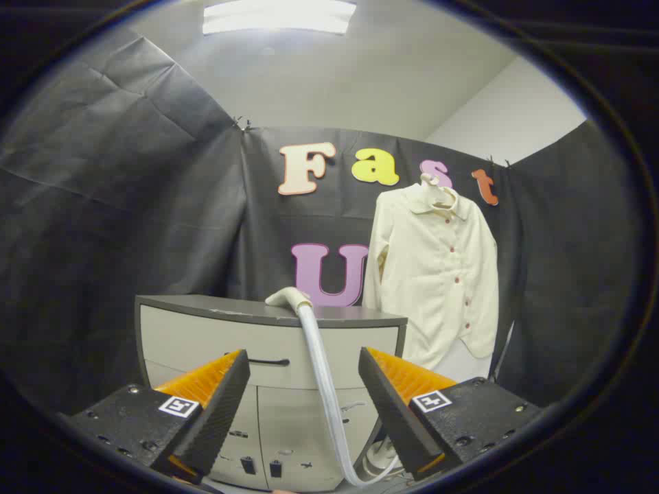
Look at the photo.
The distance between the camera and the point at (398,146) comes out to 114.4 centimeters.
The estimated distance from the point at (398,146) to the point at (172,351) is 141.1 centimeters.
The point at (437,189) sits 68.4 centimeters from the camera.
